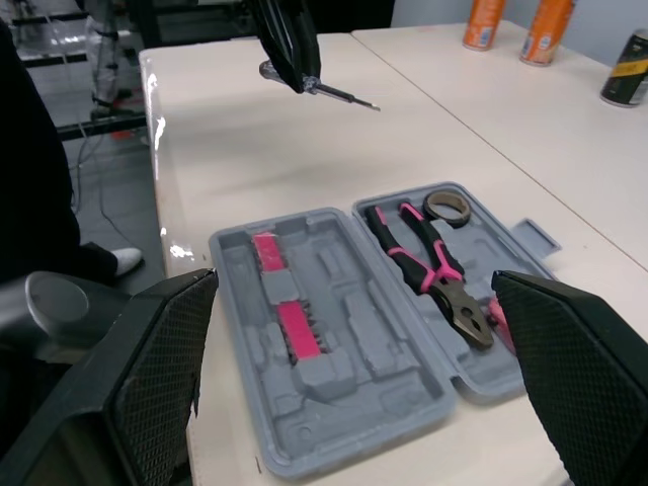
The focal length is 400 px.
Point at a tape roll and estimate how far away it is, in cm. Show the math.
Location: (441, 197)
Edges: (425, 197), (470, 216)
Apparent size = √((470 - 425)² + (216 - 197)²) = 49 px
True size ≈ 4.4 cm
Distance = focal length × true size / apparent size = 400 × 4.4 / 49 = 35.9 cm
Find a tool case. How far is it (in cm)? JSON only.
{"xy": [386, 379], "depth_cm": 25.1}
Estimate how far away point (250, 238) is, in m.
0.336
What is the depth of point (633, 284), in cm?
32.1
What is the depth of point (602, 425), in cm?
6.4
